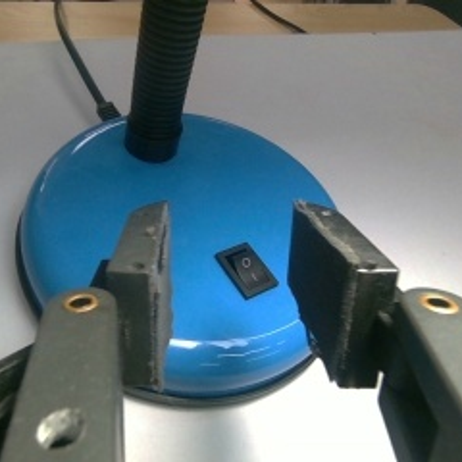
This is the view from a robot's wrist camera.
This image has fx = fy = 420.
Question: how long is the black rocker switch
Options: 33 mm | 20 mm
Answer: 20 mm

